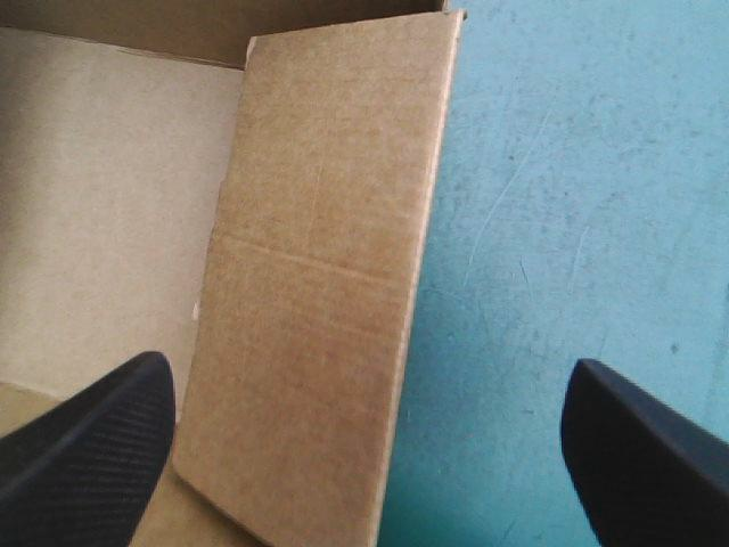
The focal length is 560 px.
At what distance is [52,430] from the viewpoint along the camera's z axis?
0.282 ft

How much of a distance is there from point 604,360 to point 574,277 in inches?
1.62

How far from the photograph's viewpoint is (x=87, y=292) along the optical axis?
0.941 ft

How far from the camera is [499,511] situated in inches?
10.45

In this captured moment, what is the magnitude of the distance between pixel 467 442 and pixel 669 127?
7.12 inches

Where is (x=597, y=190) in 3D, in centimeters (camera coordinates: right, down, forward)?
(11.4, -2.7, 27.6)

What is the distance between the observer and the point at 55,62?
0.298 metres

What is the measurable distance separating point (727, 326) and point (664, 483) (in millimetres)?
218

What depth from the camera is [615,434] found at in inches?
3.95

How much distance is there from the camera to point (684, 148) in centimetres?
27.4

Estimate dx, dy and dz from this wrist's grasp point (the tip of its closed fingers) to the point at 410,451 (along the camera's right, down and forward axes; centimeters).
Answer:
(2.2, 6.6, 14.9)

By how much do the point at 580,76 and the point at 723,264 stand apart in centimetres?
11.3

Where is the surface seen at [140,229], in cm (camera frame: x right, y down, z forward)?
(-11.3, -0.9, 28.7)

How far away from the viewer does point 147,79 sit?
0.294m

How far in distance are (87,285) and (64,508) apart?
0.748 feet

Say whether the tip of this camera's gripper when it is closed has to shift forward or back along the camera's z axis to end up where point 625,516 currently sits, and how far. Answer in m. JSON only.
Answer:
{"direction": "back", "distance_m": 0.025}

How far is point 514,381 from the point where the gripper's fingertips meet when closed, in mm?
167

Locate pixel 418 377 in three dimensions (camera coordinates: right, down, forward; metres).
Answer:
(0.027, 0.064, 0.274)

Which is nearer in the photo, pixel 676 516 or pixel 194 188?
pixel 676 516

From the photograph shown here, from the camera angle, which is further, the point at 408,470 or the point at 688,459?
the point at 408,470

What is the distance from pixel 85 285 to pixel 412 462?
18.5 cm

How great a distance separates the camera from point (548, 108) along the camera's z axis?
0.923 feet

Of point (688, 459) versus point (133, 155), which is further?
point (133, 155)

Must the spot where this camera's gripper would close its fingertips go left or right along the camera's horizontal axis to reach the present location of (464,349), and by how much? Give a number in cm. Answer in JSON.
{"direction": "right", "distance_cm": 4.8}

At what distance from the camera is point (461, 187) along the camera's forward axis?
0.281 m
